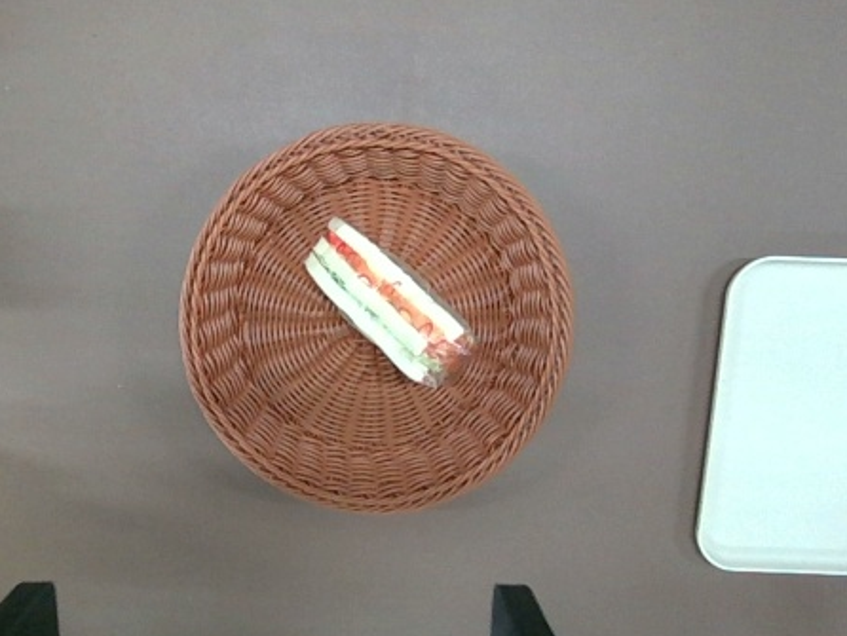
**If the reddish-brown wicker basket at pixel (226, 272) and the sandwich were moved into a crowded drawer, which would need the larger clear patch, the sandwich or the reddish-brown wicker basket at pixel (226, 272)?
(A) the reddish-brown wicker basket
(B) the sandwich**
A

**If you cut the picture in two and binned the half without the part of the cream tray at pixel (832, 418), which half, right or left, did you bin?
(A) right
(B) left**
B

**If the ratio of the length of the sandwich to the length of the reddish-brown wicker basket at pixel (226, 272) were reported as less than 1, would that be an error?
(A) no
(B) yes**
A

